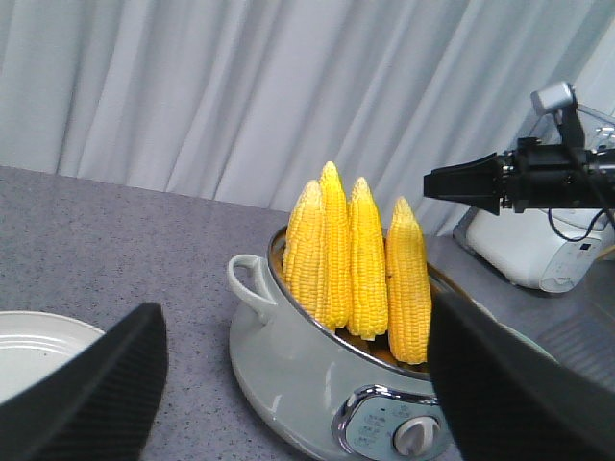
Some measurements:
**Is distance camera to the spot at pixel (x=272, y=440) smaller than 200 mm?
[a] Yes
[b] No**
[b]

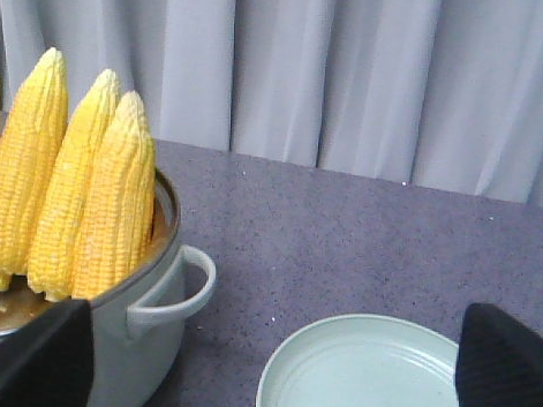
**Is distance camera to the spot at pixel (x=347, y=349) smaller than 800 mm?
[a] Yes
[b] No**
[a]

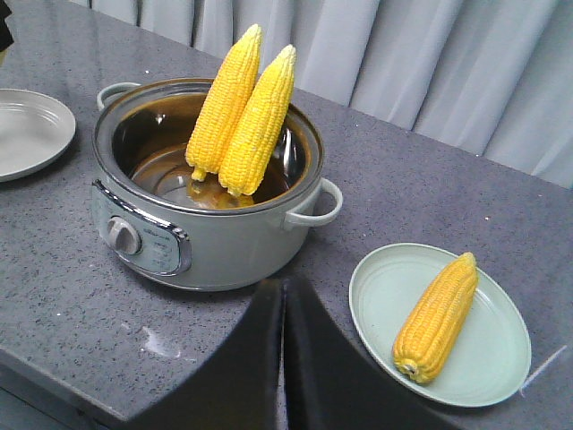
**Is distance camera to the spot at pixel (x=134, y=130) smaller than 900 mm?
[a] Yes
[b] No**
[a]

